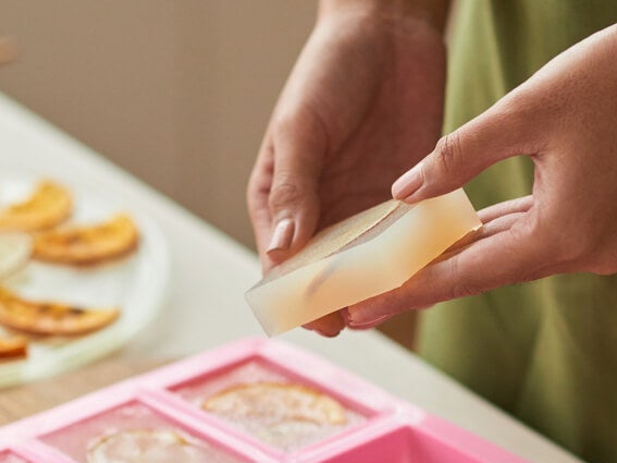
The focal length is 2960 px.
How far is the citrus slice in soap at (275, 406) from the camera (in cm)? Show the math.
Edge pixels: (202, 403), (348, 412)
Actual size ~ 5.9 cm
Size in the image = sqrt((348 - 202)**2 + (412 - 403)**2) = 146 px
Depth = focal length * actual size / size in the image = 2960 * 5.9 / 146 = 119.6 cm
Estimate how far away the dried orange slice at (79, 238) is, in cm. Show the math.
Edge pixels: (32, 256), (140, 232)
Actual size ~ 5.1 cm
Size in the image = sqrt((140 - 32)**2 + (256 - 232)**2) = 111 px
Depth = focal length * actual size / size in the image = 2960 * 5.1 / 111 = 136.0 cm
